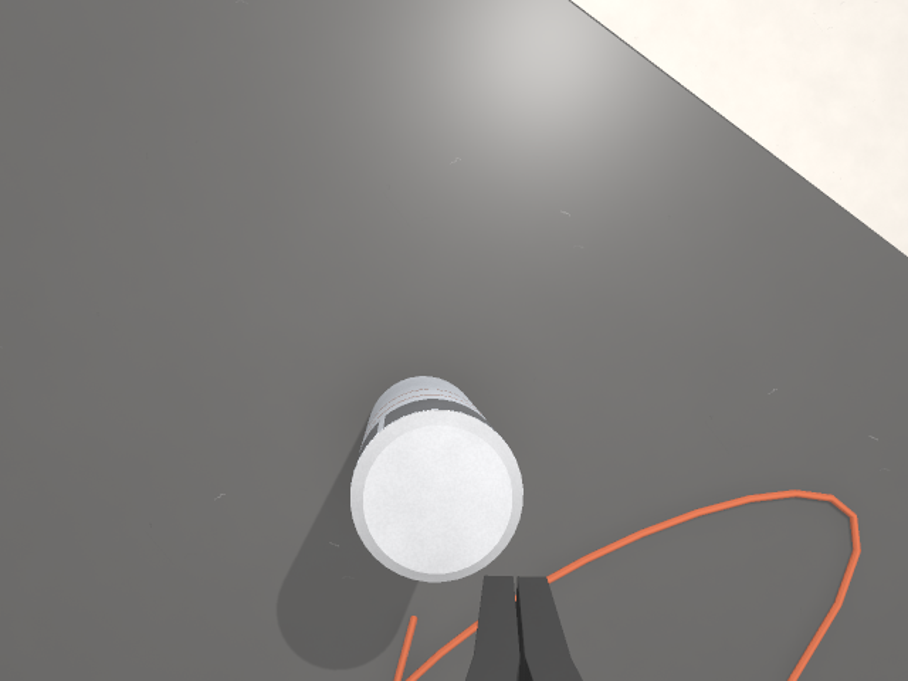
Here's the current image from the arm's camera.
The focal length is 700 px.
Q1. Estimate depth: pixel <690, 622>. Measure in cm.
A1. 35.8 centimetres

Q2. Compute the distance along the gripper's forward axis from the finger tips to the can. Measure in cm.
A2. 7.4 centimetres

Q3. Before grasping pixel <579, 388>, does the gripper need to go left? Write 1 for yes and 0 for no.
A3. 0

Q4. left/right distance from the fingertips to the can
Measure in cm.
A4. 1.9 centimetres left

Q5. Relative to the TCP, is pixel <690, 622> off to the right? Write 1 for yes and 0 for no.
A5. 1

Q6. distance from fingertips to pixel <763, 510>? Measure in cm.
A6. 27.1 centimetres

